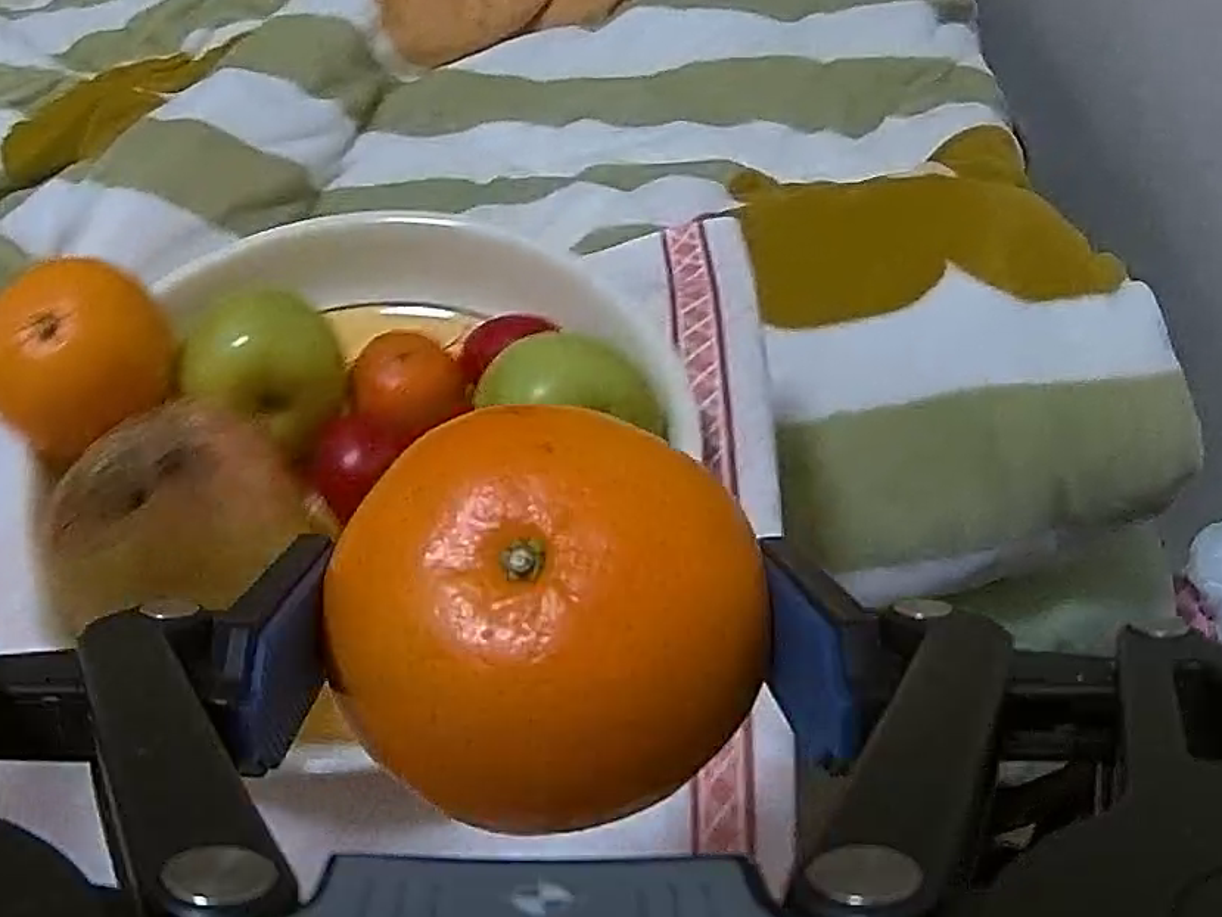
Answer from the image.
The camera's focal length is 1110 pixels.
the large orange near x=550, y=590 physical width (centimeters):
4.7
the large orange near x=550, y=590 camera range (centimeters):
10.7
